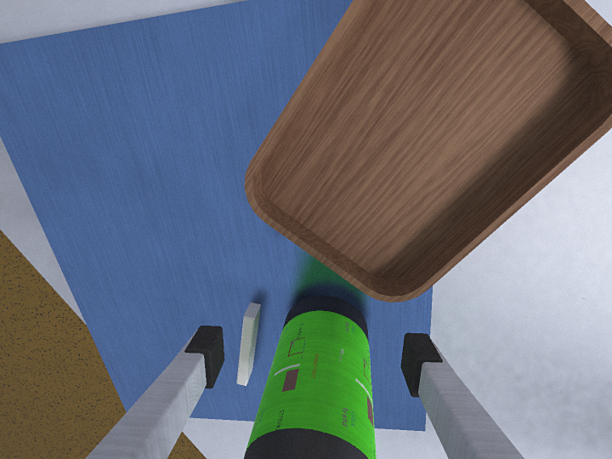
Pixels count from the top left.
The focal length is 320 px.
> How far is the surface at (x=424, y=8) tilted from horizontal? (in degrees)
0
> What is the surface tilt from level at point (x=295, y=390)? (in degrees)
90
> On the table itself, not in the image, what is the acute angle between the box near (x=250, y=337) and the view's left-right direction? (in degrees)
80
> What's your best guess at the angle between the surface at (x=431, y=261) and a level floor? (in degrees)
89
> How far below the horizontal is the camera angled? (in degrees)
66
